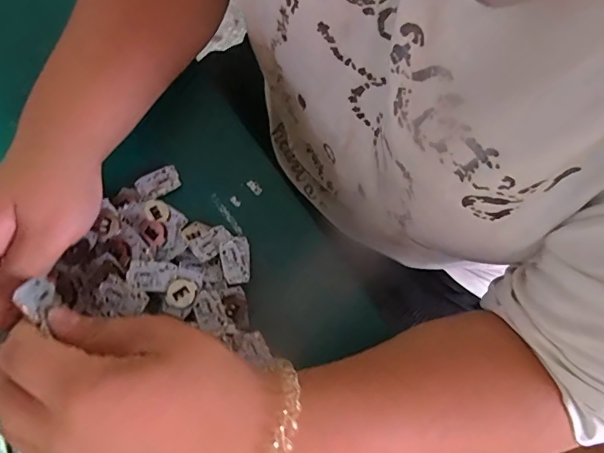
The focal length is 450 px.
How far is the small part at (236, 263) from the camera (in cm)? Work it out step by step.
Edges: (233, 237), (238, 284)
True span ≈ 3.2 cm
Span in pixels = √((238 - 233)² + (284 - 237)²) = 47 px
Depth = focal length · true span / span in pixels = 450 · 3.2 / 47 = 30.6 cm
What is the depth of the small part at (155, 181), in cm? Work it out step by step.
Edges: (137, 192), (178, 173)
True span ≈ 3.3 cm
Span in pixels = √((178 - 137)² + (192 - 173)²) = 45 px
Depth = focal length · true span / span in pixels = 450 · 3.3 / 45 = 33.0 cm
